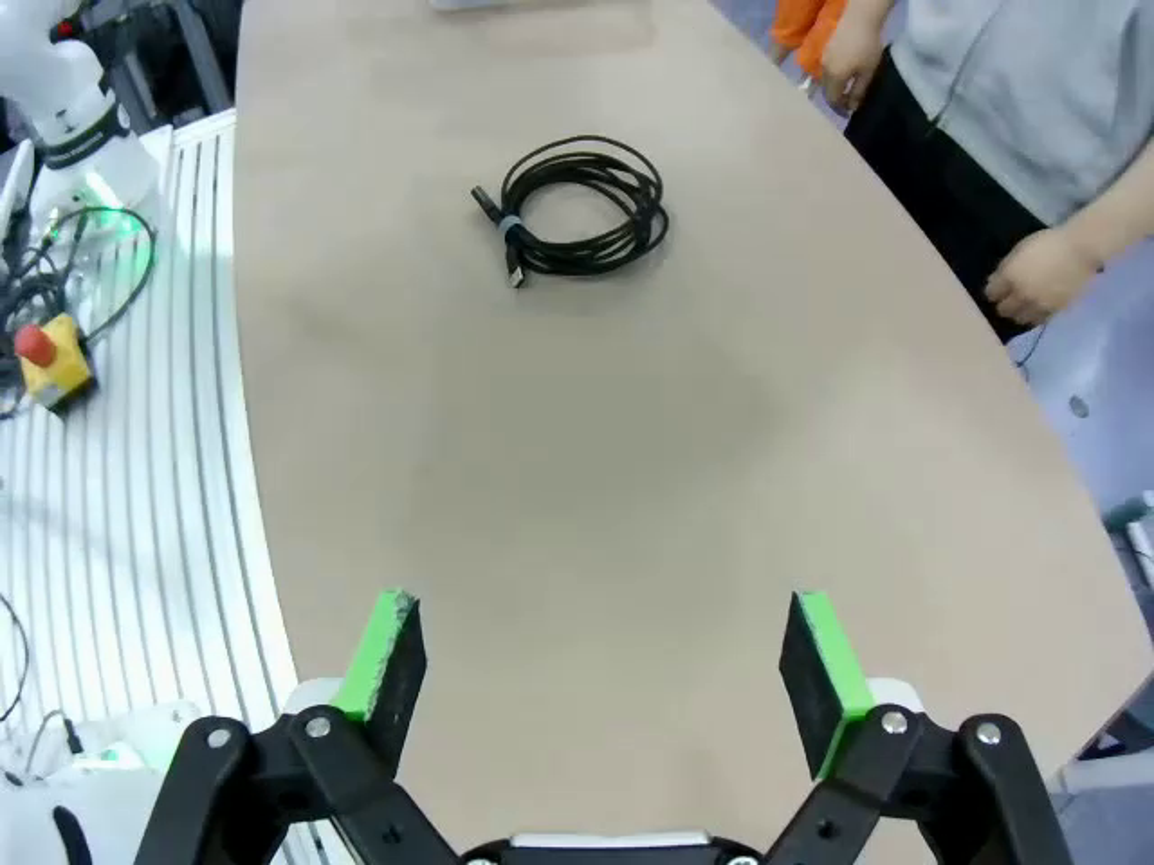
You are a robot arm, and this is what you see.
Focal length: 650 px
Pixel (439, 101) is 0.0 cm above the work surface.
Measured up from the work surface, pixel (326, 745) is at 28.2 cm.
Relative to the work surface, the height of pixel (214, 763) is 28.8 cm.
